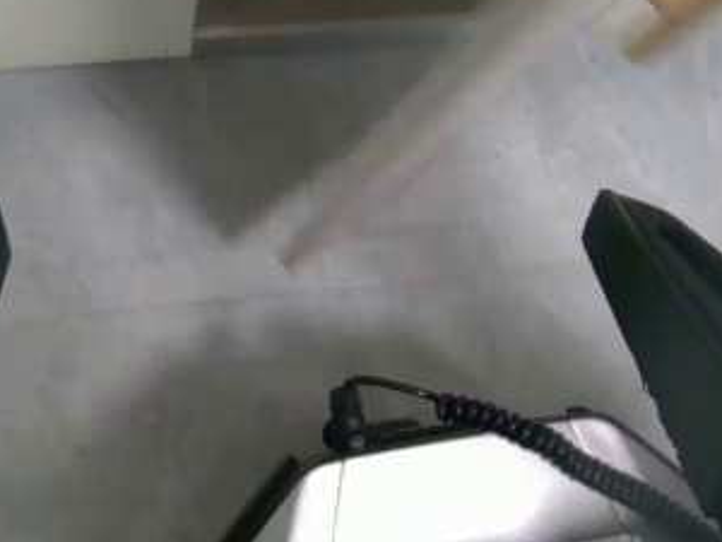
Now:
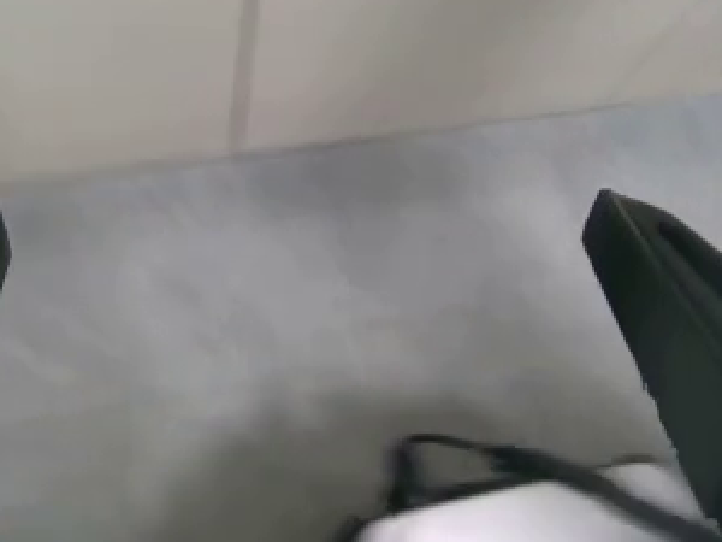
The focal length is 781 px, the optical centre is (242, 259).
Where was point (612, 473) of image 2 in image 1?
[564, 428]
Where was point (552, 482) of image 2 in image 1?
[500, 437]
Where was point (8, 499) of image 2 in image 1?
out of view
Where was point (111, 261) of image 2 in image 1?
[55, 162]
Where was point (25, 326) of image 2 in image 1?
out of view
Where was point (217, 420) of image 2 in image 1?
[159, 336]
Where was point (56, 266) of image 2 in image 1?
out of view
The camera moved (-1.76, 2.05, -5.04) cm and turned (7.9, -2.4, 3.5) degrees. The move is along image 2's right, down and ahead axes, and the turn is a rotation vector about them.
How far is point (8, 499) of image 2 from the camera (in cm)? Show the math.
In image 1: out of view, so can't triangulate
Depth ≈ 79.8 cm
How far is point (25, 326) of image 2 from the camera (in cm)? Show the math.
In image 1: out of view, so can't triangulate
Depth ≈ 86.1 cm
